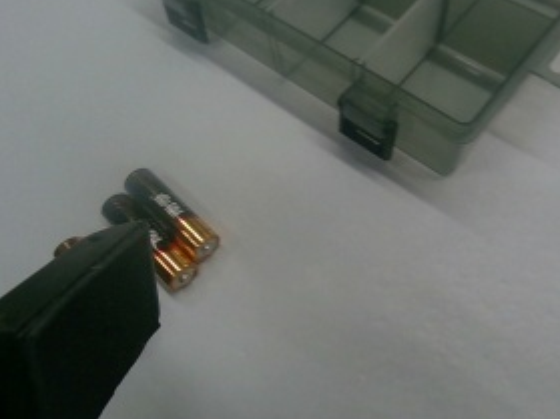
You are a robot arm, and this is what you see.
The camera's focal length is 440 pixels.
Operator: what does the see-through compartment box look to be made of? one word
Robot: Plastic
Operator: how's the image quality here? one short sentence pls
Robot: It's a bit dim, soft and grainy, but the main objects are still easy to make out.
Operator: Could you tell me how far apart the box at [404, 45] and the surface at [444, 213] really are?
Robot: 7.5 cm
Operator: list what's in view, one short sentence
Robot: A few black and copper batteries, a clear grey compartment box with dark latches, and a black gripper finger on a white surface.
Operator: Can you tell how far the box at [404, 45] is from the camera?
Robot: 18.4 cm
